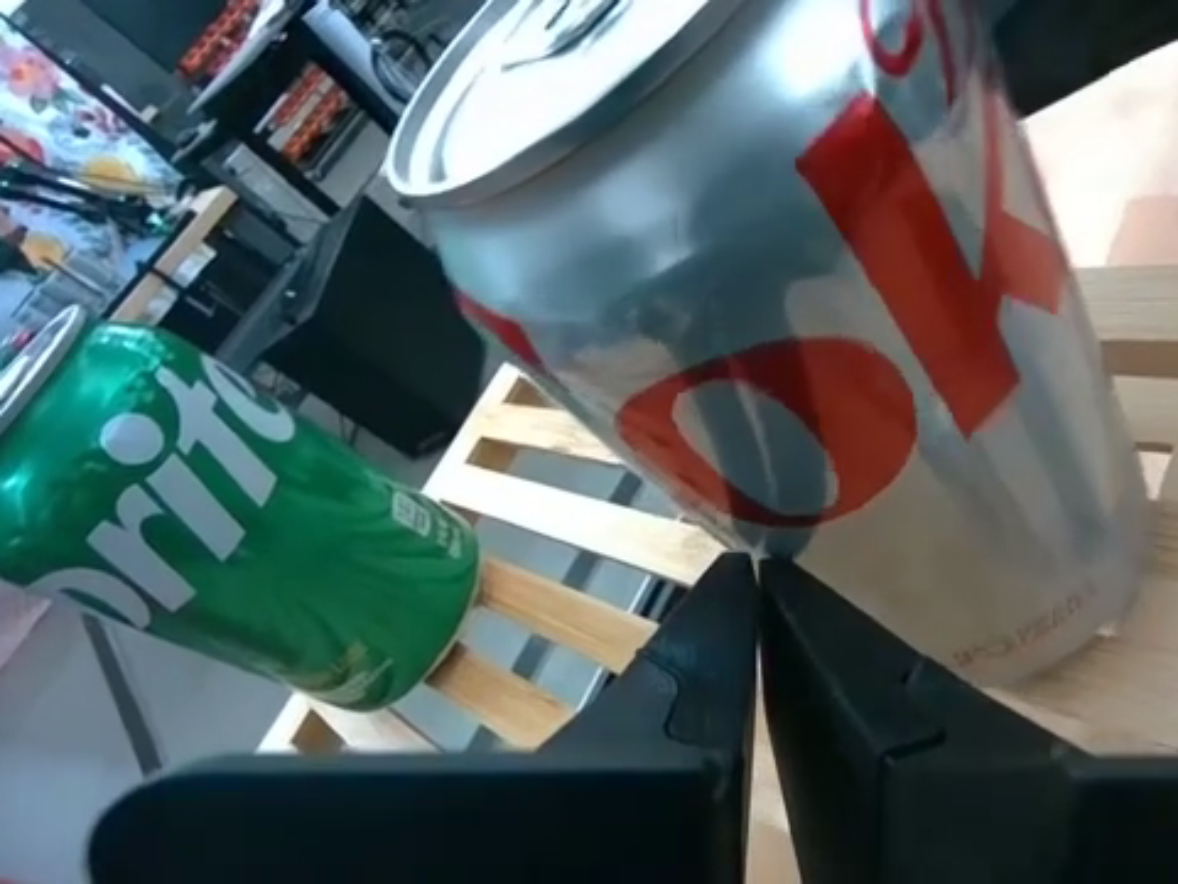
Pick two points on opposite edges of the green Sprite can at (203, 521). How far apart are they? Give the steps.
True size ≈ 6.0 cm
Opposite edges: (148, 632), (264, 399)
Apparent size = √((264 - 148)² + (632 - 399)²) = 260 px
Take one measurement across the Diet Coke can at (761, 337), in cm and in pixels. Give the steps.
True size ≈ 6.4 cm
Opposite edges: (567, 407), (1054, 232)
Apparent size = √((1054 - 567)² + (407 - 232)²) = 517 px
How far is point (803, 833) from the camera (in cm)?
8.1
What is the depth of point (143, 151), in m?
3.256
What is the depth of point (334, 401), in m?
2.245
